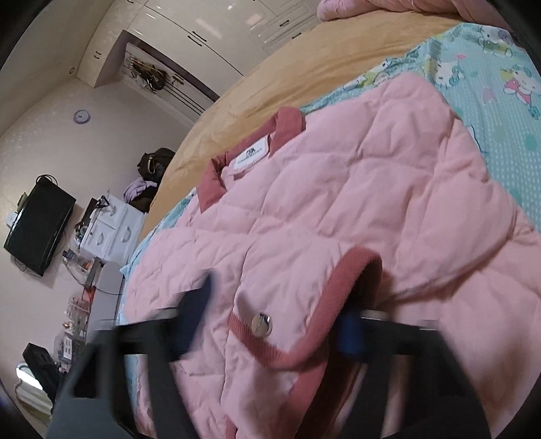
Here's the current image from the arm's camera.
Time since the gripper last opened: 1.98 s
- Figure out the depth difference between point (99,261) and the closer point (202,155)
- 51.2 cm.
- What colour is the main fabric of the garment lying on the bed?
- The main fabric is pale pink.
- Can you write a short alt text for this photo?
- A garment with darker trim lies spread on a bed in a tilted view of a room, with blurred gripper fingers at the bottom edge.
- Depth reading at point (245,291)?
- 12.3 cm.
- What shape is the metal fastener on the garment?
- The metal fastener is round.
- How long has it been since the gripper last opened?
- 1.98 s
